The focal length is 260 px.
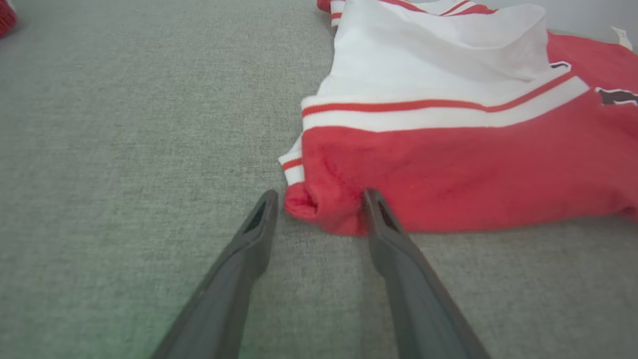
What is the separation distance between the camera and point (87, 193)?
3.90 inches

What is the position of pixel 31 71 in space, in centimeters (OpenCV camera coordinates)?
(-16.2, -6.1, 13.8)

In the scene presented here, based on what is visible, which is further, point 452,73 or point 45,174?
point 452,73

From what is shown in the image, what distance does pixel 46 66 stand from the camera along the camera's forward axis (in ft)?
0.46

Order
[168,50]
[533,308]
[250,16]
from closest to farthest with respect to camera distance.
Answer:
[533,308] < [168,50] < [250,16]

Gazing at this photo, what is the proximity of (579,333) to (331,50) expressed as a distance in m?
0.19

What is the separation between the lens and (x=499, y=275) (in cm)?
10.2

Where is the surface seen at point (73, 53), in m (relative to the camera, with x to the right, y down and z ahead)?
(-0.148, -0.076, 0.150)

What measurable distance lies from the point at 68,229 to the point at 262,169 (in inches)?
2.95

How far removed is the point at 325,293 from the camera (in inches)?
3.53

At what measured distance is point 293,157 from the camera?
0.11 meters

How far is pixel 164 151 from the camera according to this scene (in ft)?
0.37

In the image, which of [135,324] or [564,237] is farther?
[564,237]

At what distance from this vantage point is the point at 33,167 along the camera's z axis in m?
0.10

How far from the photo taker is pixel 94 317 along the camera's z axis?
0.254 ft

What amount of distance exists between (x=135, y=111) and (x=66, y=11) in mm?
148

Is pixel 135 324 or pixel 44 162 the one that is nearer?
pixel 135 324

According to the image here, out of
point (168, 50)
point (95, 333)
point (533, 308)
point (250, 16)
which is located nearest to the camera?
point (95, 333)

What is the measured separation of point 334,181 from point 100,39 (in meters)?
0.18

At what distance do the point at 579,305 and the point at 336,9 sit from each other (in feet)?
0.70

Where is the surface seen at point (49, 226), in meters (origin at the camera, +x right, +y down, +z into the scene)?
(-0.100, 0.017, 0.090)

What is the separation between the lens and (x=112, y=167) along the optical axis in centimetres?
10.7

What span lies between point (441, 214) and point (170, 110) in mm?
136
